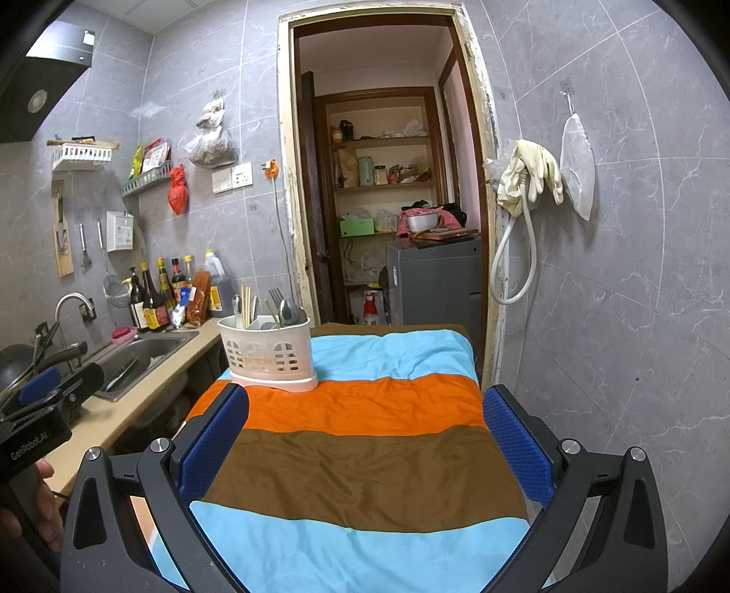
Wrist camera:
<question>Tell me if the spot at pixel [360, 73] is farther away than the spot at pixel [585, 359]. Answer in JSON.</question>
<answer>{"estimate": true}</answer>
